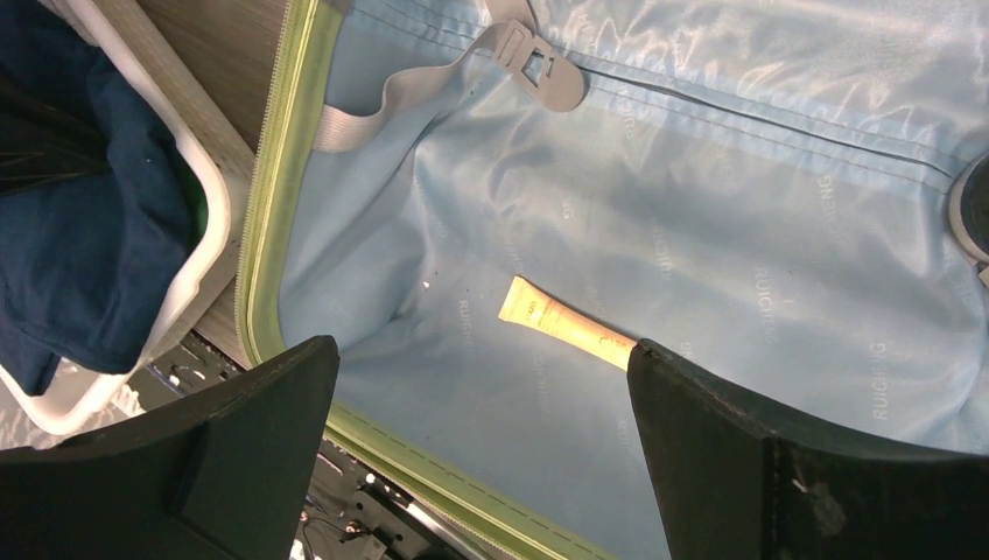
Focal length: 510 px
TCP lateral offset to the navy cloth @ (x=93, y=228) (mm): left 235
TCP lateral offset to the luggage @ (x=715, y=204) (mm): right 129
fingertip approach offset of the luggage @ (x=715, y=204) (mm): 130
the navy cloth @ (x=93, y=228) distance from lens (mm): 301
